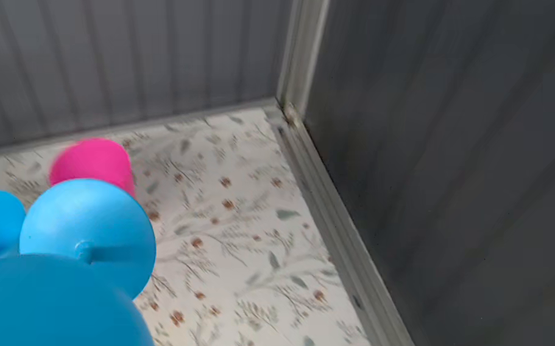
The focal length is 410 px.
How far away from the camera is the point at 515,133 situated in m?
0.383

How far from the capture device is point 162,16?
1.958 feet

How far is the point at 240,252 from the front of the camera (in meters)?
0.537

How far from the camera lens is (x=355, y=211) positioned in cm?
63.8

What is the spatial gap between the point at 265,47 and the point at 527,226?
17.69 inches

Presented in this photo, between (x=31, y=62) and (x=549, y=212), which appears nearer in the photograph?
(x=549, y=212)

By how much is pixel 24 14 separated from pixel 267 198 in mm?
407

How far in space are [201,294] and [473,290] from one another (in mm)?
279

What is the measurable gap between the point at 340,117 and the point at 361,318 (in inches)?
10.84

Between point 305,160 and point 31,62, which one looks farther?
point 305,160

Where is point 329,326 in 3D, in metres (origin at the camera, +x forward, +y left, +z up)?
(0.489, -0.057, -0.169)

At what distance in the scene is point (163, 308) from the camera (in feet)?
1.541

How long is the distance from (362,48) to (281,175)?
182 mm

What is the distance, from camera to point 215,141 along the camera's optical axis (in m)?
0.661

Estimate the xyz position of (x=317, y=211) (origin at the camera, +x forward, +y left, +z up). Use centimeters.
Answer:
(60.8, -5.0, -5.3)

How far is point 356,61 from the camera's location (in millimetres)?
587

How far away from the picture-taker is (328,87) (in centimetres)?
67.5

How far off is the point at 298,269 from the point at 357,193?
0.152 m

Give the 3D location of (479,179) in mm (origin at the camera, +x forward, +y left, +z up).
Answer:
(421, -169, -9)

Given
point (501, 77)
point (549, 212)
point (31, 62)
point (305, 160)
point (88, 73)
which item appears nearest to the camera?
point (549, 212)

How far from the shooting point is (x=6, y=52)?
535mm

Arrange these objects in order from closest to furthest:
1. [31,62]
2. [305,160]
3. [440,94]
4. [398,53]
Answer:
[440,94], [398,53], [31,62], [305,160]
